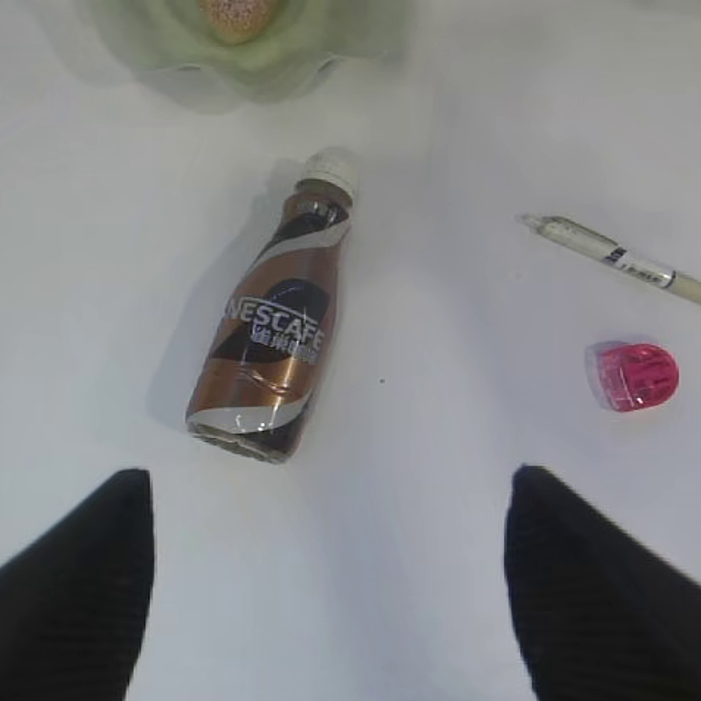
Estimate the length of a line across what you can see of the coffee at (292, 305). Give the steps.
True size ≈ 5.4 cm
Edge pixels: (236, 285), (336, 322)
Size in pixels = √((336 − 236)² + (322 − 285)²) = 107 px
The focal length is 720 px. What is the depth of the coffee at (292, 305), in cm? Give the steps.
Depth = focal length × true size / size in pixels = 720 × 5.4 / 107 = 36.3 cm
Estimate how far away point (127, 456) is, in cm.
38.5
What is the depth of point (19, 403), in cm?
38.3
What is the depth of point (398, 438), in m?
0.407
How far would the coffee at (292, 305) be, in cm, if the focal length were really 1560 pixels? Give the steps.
Depth = focal length × true size / size in pixels = 1560 × 5.4 / 107 = 78.7 cm
